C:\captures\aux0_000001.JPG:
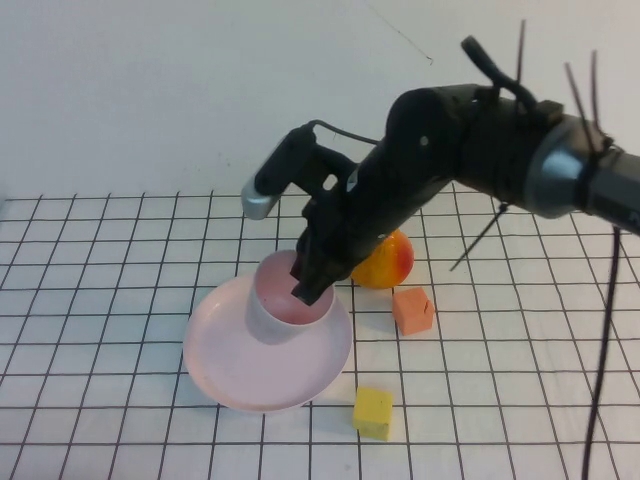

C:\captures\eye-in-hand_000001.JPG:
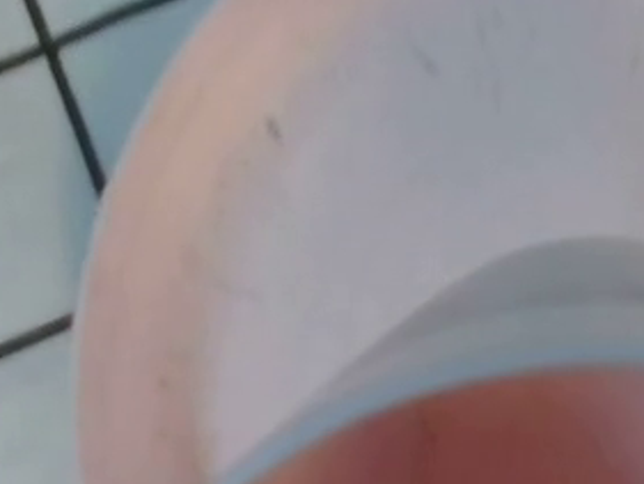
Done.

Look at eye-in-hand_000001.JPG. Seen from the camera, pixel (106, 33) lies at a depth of 10.6 inches.
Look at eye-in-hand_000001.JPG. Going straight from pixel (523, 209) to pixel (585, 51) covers 1.2 inches.
